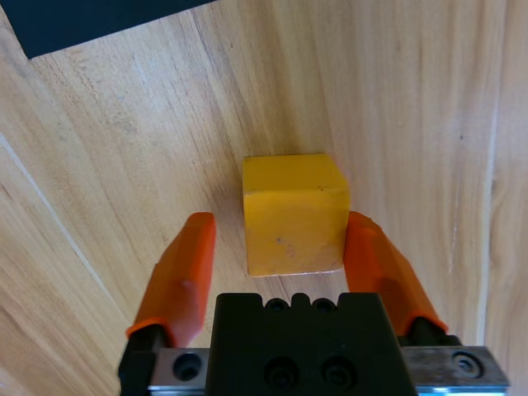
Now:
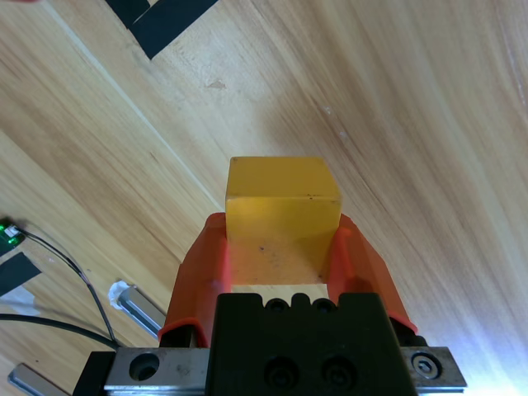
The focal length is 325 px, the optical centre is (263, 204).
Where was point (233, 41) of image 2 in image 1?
[162, 80]
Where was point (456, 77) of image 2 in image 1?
[403, 204]
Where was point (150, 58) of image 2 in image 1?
[29, 56]
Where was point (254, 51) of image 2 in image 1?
[188, 102]
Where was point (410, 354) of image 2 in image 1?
on the gripper
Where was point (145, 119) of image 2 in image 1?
[2, 136]
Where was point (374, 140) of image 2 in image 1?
hidden
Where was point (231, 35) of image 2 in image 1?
[162, 71]
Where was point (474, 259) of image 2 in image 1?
hidden
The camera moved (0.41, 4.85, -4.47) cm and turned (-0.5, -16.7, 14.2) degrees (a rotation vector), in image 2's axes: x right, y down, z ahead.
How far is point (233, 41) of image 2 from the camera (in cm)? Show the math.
Match in image 1: (162, 80)
Lens distortion: small
Without the rotation = (162, 80) rotated by (0.5, 16.7, -14.2) degrees = (233, 100)
Parallax in y = 100 − 41 = 59 px
Pixels from centre = 100 − 204 = -104 px
Depth = (focal length × move down − pixels from centre × move ahead) / parallax = (325 × 4.85 − (-104) × (-4.47)) / 59 = (1576.25 − 464.88) / 59 = 1111.37 / 59 = 18.8 cm
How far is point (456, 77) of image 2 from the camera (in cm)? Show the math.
Match in image 1: (403, 204)
Lens distortion: small
Without the rotation = (403, 204) rotated by (0.5, 16.7, -14.2) degrees = (529, 146)
Parallax in x = 529 − 456 = 73 px
Pixels from centre = 529 − 263 = 266 px
Depth = (focal length × move right − pixels from centre × move ahead) / parallax = (325 × 0.41 − 266 × (-4.47)) / 73 = (133.25 − (-1189.02)) / 73 = 1322.27 / 73 = 18.1 cm
